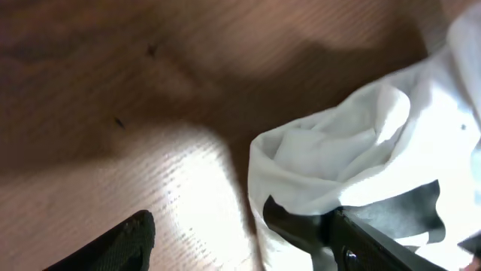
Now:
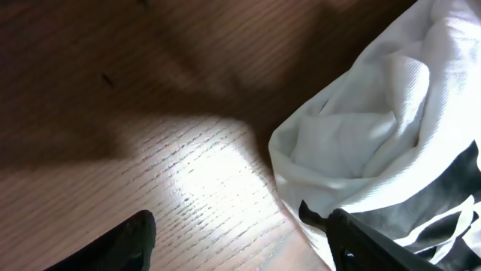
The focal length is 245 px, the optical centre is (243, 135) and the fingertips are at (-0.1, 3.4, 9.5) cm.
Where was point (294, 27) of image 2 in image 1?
[286, 52]
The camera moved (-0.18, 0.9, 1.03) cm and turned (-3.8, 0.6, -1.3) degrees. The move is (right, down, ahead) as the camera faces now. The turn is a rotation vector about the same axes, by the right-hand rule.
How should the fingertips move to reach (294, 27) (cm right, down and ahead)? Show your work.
In image 1: (286, 52)
Lens distortion: small
Corrected for the turn = (286, 52) rotated by (3.8, -0.6, 1.3) degrees = (287, 35)
Parallax in y = 35 − 27 = 8 px, too small to triangulate
Depth by eye ≈ 13.1 cm
Right of the camera = (x − centre x) × depth / focal length = (294 − 243) × 13.1 / 245 = 2.7 cm
Down from the camera = (y − centre y) × depth / focal length = (27 − 135) × 13.1 / 245 = -5.8 cm
Offset = (right, down, depth) − fingertips = (2.7, -5.8, 13.1) − (-0.1, 3.4, 9.5) = (2.8, -9.2, 3.6) cm
Between the fingers? no
